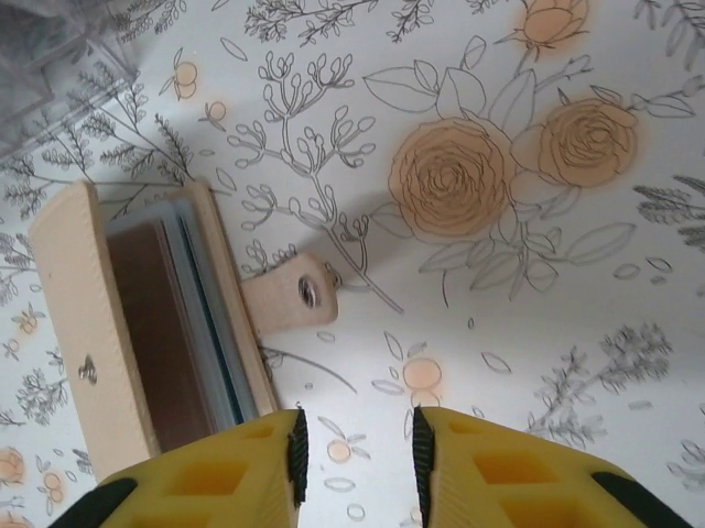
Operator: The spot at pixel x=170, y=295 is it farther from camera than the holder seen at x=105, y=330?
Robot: Yes
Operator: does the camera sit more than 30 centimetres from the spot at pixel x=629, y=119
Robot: No
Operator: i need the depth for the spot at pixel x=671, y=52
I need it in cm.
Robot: 12.1 centimetres
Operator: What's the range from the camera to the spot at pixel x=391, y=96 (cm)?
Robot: 14.3 centimetres
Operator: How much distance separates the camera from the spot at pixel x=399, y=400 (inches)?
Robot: 5.8 inches
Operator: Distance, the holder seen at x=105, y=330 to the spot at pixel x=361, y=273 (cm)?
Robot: 7.9 centimetres
